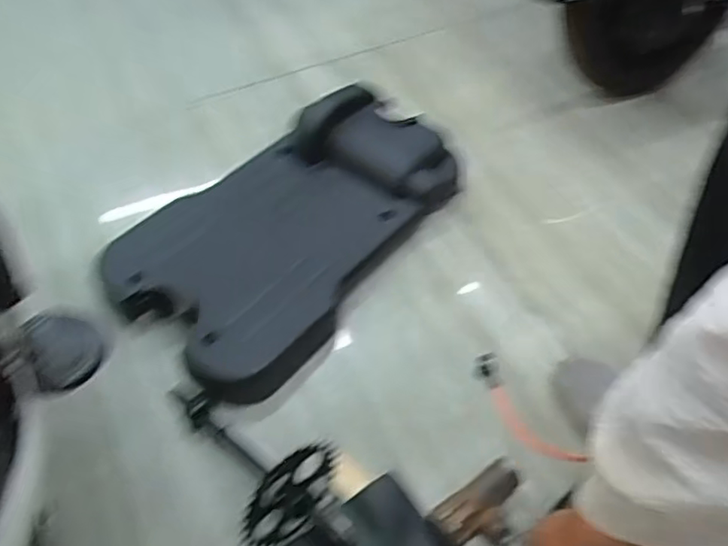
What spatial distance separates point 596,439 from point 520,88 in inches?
31.03

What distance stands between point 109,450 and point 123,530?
0.272ft

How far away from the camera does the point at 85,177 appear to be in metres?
0.944

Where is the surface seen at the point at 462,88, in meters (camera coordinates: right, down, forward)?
(0.165, -0.309, 1.007)

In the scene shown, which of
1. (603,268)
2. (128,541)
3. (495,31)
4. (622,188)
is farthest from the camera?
(495,31)

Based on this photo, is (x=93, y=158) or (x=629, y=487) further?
(x=93, y=158)

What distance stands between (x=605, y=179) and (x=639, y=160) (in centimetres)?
8.1

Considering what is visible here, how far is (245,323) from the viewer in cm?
69.4

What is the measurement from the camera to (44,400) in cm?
47.2

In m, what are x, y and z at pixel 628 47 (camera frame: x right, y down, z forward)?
(0.414, -0.353, 0.944)

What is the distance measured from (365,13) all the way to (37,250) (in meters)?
0.732

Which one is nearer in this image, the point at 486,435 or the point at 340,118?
the point at 486,435

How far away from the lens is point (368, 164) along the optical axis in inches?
32.58

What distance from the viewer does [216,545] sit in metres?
0.590

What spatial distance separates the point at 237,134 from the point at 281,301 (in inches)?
14.50

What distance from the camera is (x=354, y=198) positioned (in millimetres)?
803

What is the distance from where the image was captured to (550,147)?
94.0 centimetres

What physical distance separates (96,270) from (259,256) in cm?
20.1

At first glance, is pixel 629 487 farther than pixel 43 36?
No

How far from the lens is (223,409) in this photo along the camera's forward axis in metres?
0.656

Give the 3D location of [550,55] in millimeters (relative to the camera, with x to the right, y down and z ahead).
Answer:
(330, -386, 1068)

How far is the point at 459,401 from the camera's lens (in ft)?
2.218

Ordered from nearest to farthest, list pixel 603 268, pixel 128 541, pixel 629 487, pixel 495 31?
pixel 629 487
pixel 128 541
pixel 603 268
pixel 495 31
